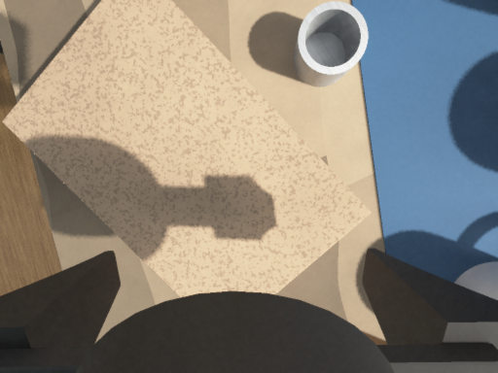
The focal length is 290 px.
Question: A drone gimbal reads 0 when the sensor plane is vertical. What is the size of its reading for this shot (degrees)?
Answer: 80 deg

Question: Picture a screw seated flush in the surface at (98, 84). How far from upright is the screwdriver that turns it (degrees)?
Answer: 0 deg

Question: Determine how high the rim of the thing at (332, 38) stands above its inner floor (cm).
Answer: 3 centimeters

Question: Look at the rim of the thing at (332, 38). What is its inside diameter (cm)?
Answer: 3 centimeters

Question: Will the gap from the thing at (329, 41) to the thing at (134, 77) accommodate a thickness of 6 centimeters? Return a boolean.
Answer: false

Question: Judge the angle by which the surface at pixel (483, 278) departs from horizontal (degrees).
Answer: 85 deg

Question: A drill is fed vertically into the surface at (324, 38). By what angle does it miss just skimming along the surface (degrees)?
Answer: 89 deg

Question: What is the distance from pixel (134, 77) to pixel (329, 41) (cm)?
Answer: 12 centimeters

